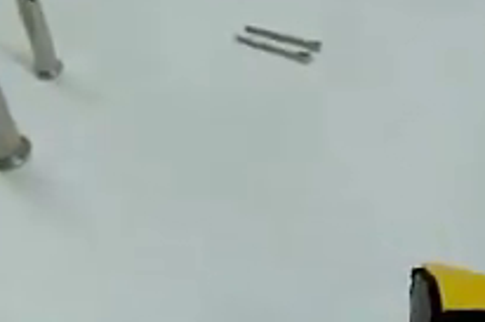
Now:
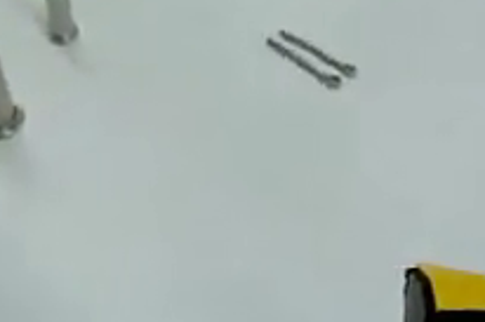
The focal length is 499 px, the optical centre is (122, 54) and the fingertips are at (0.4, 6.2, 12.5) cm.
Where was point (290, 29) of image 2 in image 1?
[255, 24]
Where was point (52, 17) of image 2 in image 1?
[37, 55]
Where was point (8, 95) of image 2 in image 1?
[13, 125]
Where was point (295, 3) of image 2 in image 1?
[253, 3]
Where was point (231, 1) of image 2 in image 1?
[194, 11]
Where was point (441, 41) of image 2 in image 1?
[393, 7]
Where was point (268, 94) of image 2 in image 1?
[245, 85]
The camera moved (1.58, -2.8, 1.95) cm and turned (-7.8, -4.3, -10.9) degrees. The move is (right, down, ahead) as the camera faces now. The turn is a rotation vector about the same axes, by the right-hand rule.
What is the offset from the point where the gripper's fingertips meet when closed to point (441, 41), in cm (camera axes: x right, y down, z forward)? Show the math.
Match in image 1: (393, 7)
Lens distortion: noticeable, but triangulation still works here
Corrected for the turn = (393, 7) rotated by (7.8, 4.3, 10.9) degrees = (459, -7)
Parallax in y = -7 − 41 = -48 px
Pixels from centre = -7 − 54 = -61 px
Depth = (focal length × move down − pixels from centre × move ahead) ÷ parallax = (499 × (-2.8) − (-61) × 1.95) ÷ (-48) = (-1397.2 − (-118.95)) ÷ (-48) = -1278.25 ÷ (-48) = 26.6 cm
Right of the camera ≈ 19.9 cm
Down from the camera ≈ -0.9 cm
From the fingertips = (right, down, depth) − fingertips = (19.9, -0.9, 26.6) − (0.4, 6.2, 12.5) = (19.5, -7.1, 14.1) cm
Would the fingertips close on that exact spot? no
